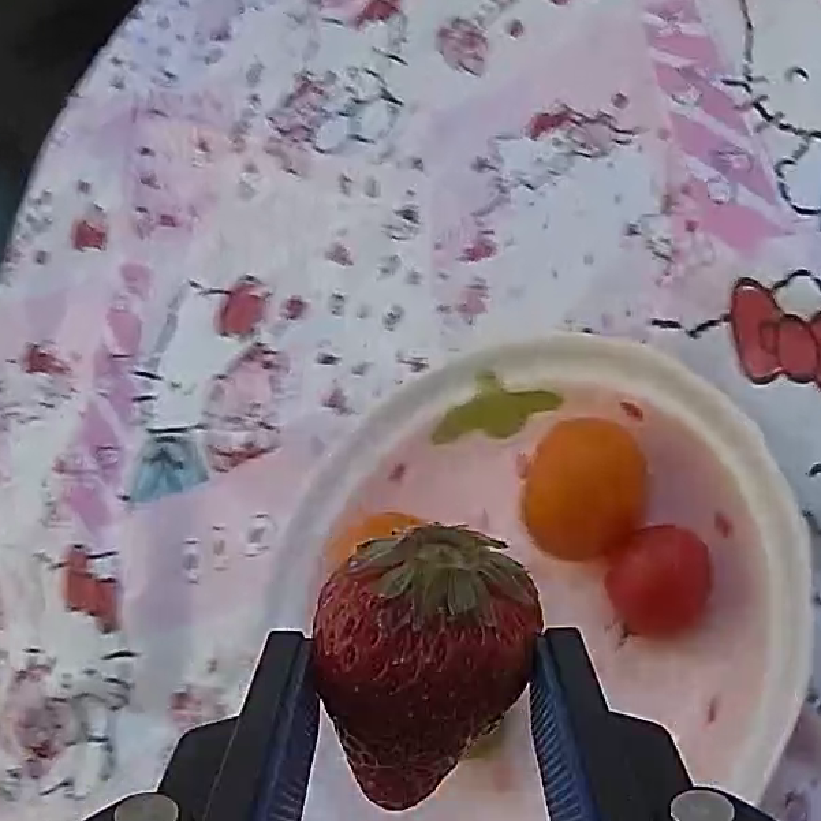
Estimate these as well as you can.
the strawberry at (430, 620) width (cm) = 3.5
the red fruit at (659, 583) grip opening (cm) = 3.0
deeper of the strawberry at (430, 620) and the red fruit at (659, 583) = red fruit
